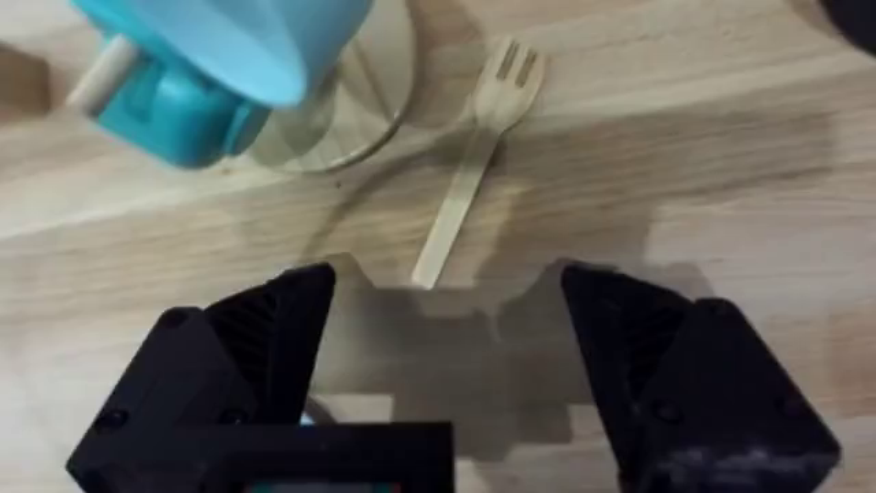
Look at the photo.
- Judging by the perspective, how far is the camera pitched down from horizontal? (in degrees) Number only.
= 83
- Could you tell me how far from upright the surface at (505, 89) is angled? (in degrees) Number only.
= 89
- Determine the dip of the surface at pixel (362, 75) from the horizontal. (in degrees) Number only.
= 4
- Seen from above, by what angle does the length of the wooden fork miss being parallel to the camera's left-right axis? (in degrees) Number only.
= 63
